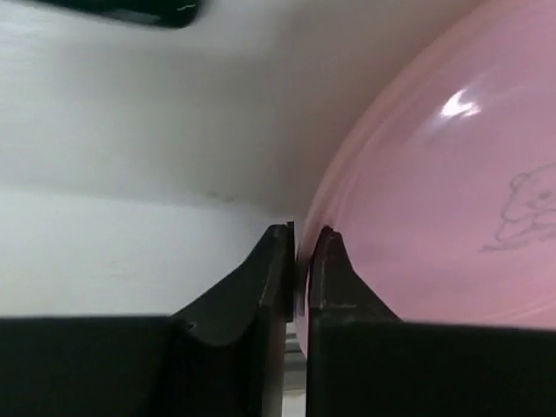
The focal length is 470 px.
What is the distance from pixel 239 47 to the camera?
0.111 metres

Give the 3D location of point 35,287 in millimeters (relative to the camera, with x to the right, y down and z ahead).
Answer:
(-81, 26, 164)

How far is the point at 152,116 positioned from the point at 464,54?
0.271ft

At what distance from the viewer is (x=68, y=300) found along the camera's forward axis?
171 mm

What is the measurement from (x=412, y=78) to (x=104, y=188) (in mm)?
91

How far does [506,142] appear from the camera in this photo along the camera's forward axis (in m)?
0.138

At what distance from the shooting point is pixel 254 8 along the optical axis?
10.5cm

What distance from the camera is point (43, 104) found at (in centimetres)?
11.6

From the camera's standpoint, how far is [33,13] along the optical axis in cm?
10.1

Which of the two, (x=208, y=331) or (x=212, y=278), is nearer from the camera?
(x=208, y=331)

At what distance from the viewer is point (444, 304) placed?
0.194 meters

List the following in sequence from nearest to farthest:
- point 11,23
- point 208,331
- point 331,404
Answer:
point 331,404, point 208,331, point 11,23

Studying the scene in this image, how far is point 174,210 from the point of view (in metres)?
0.147

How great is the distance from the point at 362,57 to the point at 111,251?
10.0 cm

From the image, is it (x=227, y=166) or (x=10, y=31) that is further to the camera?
(x=227, y=166)

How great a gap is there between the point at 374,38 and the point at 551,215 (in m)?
0.104

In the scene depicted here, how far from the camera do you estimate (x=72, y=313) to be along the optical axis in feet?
0.582

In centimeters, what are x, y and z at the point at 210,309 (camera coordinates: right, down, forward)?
(-1.2, 1.8, 8.5)

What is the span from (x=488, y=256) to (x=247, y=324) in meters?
0.134

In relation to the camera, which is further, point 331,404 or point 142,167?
point 142,167

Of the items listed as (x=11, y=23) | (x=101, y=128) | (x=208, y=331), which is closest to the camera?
(x=208, y=331)

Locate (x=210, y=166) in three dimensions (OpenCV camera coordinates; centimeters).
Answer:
(-1.9, -1.2, 13.6)

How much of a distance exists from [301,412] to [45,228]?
6.76 inches
